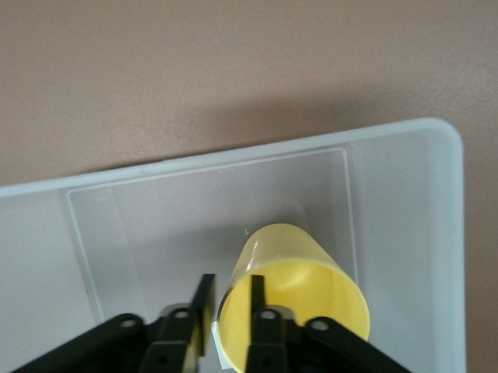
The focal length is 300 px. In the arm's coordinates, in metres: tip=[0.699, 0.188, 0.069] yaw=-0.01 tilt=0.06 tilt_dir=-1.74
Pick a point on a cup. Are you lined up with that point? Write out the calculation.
Cup: pixel (299, 287)
Going straight down, the gripper lands at: (233, 299)
Error right in the image ≈ 0.045 m
Error up in the image ≈ -0.021 m, ignoring height (the point only appears above the landing spot because of the viewpoint)
Image right, in the arm's axes = (cos(yaw), sin(yaw)) = (cos(-0.01), sin(-0.01)) = (1.000, -0.010)
Image up, in the arm's axes = (-sin(yaw), cos(yaw)) = (0.010, 1.000)
Move = error right × image right + error up × image up = 0.045 × (1.000, -0.010) + (-0.021) × (0.010, 1.000) = (0.045, -0.021) m
Target = tip + move = (0.699, 0.188) + (0.045, -0.021) = (0.744, 0.167) m
Distance to move = √(0.045² + (-0.021)²) = 0.050 m
Lined up (within 0.02 m)? 0.050 ≥ 0.02, so no
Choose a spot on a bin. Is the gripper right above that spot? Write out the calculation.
Bin: pixel (404, 193)
Going straight down, the gripper lands at: (233, 299)
Error right in the image ≈ 0.127 m
Error up in the image ≈ 0.046 m
Image right, in the arm's axes = (cos(yaw), sin(yaw)) = (cos(-0.01), sin(-0.01)) = (1.000, -0.010)
Image up, in the arm's axes = (-sin(yaw), cos(yaw)) = (0.010, 1.000)
Move = error right × image right + error up × image up = 0.127 × (1.000, -0.010) + 0.046 × (0.010, 1.000) = (0.127, 0.045) m
Target = tip + move = (0.699, 0.188) + (0.127, 0.045) = (0.826, 0.233) m
Distance to move = √(0.127² + 0.045²) = 0.135 m
Lined up (within 0.02 m)? 0.135 ≥ 0.02, so no
